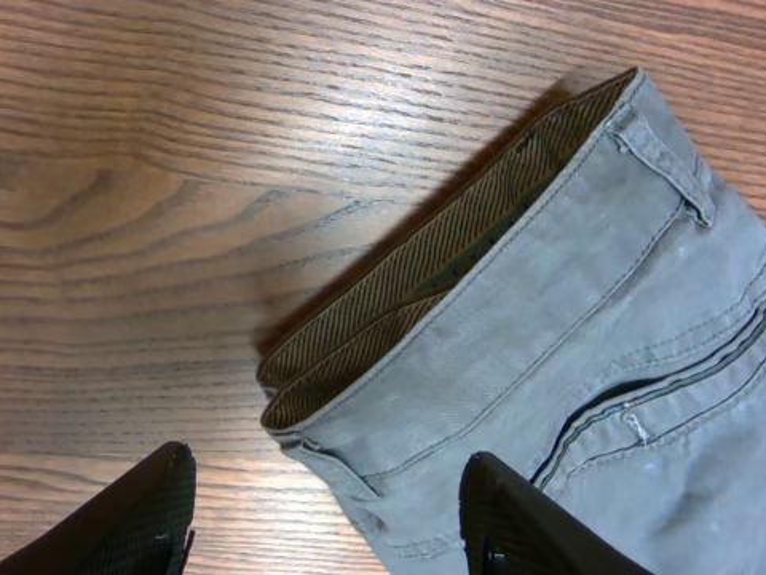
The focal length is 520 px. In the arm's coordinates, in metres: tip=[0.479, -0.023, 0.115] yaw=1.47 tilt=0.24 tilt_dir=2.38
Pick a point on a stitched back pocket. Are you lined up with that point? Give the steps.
Stitched back pocket: pixel (647, 409)
Spot straight below the gripper: (285, 293)
Offset right in the picture ≈ 0.163 m
Offset up in the picture ≈ -0.056 m
Picture right, in the arm's axes = (cos(yaw), sin(yaw)) = (cos(1.47), sin(1.47)) = (0.101, 0.995)
Picture up, in the arm's axes = (-sin(yaw), cos(yaw)) = (-0.995, 0.101)
Move = offset right × picture right + offset up × picture up = 0.163 × (0.101, 0.995) + (-0.056) × (-0.995, 0.101) = (0.072, 0.157) m
Goal = tip + move = (0.479, -0.023) + (0.072, 0.157) = (0.551, 0.134) m
Distance to move = √(0.072² + 0.157²) = 0.173 m
Lined up (within 0.02 m)? 0.173 ≥ 0.02, so no
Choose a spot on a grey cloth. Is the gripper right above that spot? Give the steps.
Grey cloth: pixel (591, 334)
Spot straight below the gripper: (285, 293)
Offset right in the picture ≈ 0.122 m
Offset up in the picture ≈ -0.015 m
Picture right, in the arm's axes = (cos(yaw), sin(yaw)) = (cos(1.47), sin(1.47)) = (0.101, 0.995)
Picture up, in the arm's axes = (-sin(yaw), cos(yaw)) = (-0.995, 0.101)
Move = offset right × picture right + offset up × picture up = 0.122 × (0.101, 0.995) + (-0.015) × (-0.995, 0.101) = (0.027, 0.120) m
Goal = tip + move = (0.479, -0.023) + (0.027, 0.120) = (0.506, 0.097) m
Distance to move = √(0.027² + 0.120²) = 0.123 m
Lined up (within 0.02 m)? 0.123 ≥ 0.02, so no
